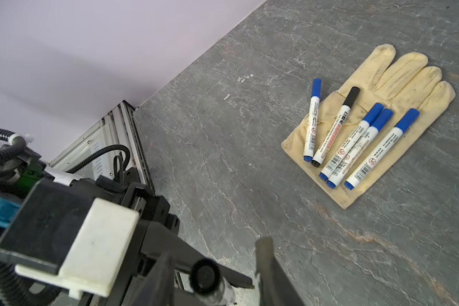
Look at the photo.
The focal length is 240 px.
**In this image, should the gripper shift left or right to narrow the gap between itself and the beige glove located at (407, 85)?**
right

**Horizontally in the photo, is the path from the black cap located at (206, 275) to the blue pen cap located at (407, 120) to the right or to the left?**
right

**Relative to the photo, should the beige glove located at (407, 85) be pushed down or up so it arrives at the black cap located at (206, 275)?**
down

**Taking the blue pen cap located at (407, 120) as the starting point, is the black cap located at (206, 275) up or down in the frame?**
down

